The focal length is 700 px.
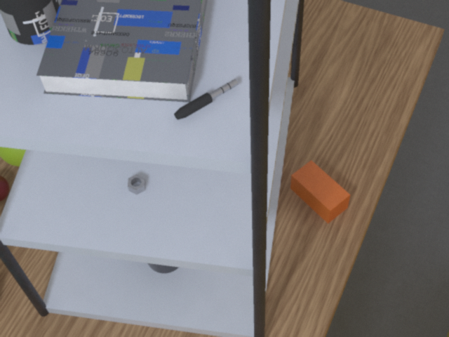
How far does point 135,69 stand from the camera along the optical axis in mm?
602

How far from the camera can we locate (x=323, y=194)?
39.66 inches

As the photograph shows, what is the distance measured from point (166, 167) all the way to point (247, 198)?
0.343 feet

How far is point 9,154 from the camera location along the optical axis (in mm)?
1053

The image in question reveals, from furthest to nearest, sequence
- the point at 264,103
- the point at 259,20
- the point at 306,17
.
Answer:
the point at 306,17
the point at 264,103
the point at 259,20

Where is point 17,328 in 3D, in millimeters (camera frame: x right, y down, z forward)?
(-284, 219, 956)

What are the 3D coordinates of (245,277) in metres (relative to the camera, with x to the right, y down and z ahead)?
(0.029, 0.151, 0.964)

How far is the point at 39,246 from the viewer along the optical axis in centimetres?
78.4

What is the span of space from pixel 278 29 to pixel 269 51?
207 mm

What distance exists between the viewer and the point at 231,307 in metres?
0.941

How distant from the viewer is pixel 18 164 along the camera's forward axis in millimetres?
1069

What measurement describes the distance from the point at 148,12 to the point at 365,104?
58.7 centimetres

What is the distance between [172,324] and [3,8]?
486mm

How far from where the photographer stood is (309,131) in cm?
111.8

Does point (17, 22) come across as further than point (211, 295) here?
No

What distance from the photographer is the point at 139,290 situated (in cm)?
96.0

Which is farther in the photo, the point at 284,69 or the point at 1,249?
the point at 284,69

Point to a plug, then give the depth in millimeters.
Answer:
[203, 100], 601 millimeters

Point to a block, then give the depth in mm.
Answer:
(320, 192), 1010 mm
